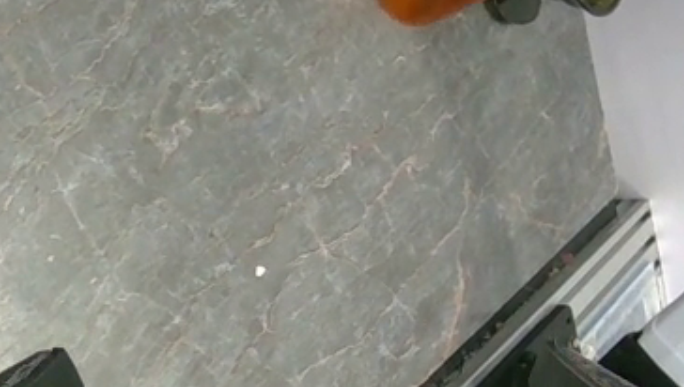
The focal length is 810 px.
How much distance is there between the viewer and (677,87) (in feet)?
2.70

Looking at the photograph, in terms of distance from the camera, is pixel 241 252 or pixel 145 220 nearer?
pixel 145 220

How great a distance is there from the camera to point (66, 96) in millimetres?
403

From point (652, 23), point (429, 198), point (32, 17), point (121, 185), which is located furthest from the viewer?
point (652, 23)

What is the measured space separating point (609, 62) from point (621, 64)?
1.1 centimetres

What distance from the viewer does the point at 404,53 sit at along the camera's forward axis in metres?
0.60

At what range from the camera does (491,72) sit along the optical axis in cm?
67.9

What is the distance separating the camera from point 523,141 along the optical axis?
713mm

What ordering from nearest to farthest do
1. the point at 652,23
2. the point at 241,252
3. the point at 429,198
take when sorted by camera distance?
the point at 241,252, the point at 429,198, the point at 652,23

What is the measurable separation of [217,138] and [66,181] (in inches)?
3.89

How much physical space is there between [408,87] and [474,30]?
0.321 feet

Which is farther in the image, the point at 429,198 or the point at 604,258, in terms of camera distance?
the point at 604,258

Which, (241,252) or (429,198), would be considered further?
(429,198)

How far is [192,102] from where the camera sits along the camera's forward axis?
1.509ft

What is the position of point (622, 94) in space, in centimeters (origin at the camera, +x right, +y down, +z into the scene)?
(28.9, -10.0, 85.9)

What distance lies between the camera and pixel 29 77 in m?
0.39

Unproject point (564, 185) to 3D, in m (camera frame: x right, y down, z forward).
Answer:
(0.206, -0.006, 0.764)

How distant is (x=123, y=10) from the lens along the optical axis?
43.0cm

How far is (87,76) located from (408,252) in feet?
0.91

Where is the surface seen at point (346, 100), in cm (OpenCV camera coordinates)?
(0.2, -6.1, 55.1)

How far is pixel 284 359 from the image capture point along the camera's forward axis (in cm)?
50.4

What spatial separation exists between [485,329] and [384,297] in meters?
0.14

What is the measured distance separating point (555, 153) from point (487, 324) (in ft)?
0.59
